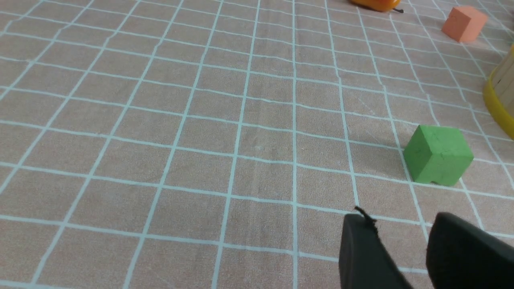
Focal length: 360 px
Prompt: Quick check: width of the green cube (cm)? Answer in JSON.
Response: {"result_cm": 5.7}

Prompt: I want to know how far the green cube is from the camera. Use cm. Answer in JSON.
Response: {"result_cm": 29.1}

